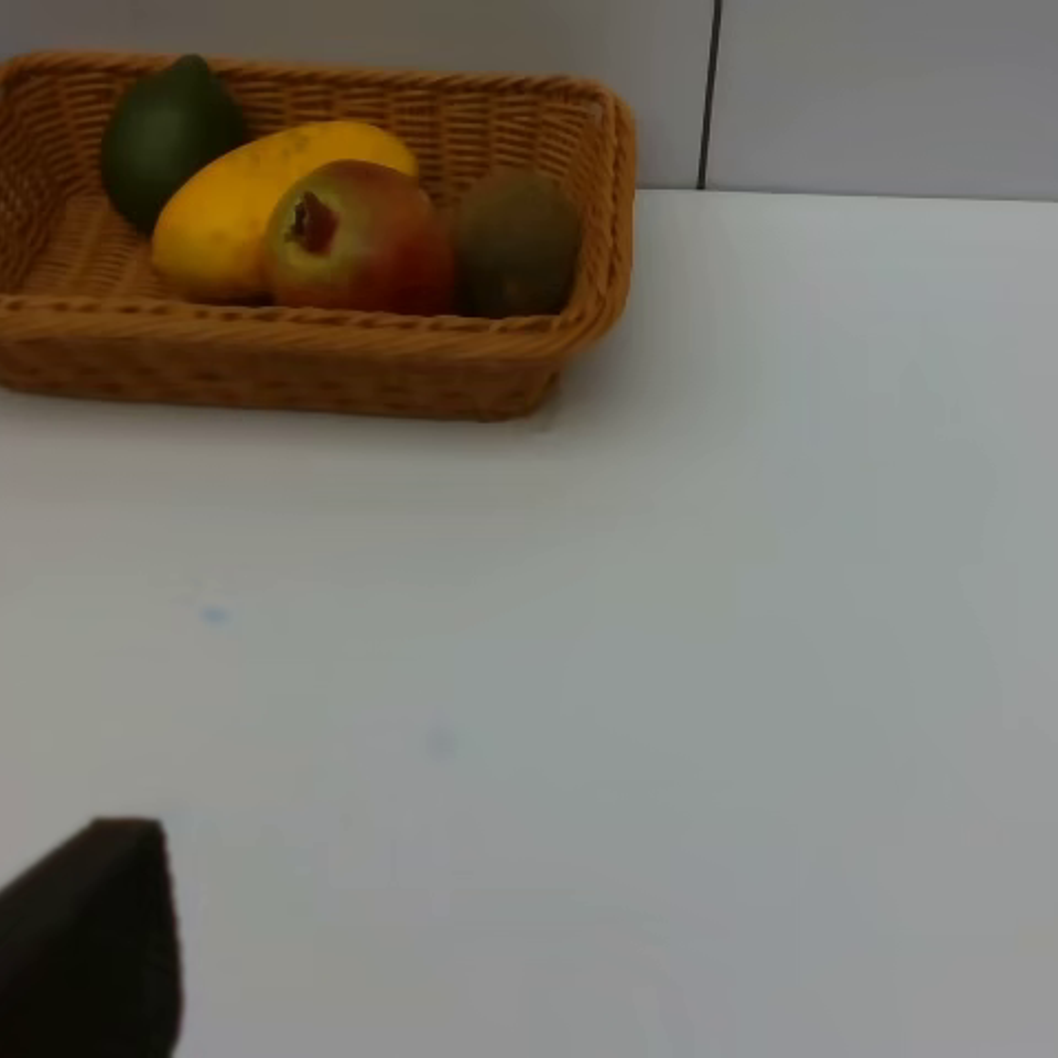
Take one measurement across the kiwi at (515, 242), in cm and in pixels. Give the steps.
True size: about 5.5 cm
Edges: (455, 248), (582, 236)
Apparent size = sqrt((582 - 455)^2 + (248 - 236)^2) = 128 px
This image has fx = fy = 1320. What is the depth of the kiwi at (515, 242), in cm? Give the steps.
Depth = focal length * true size / apparent size = 1320 * 5.5 / 128 = 56.7 cm
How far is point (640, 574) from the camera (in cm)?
50.2
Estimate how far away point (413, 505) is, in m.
0.524
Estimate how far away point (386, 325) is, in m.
0.499
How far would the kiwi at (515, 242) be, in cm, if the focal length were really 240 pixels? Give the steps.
Depth = focal length * true size / apparent size = 240 * 5.5 / 128 = 10.3 cm
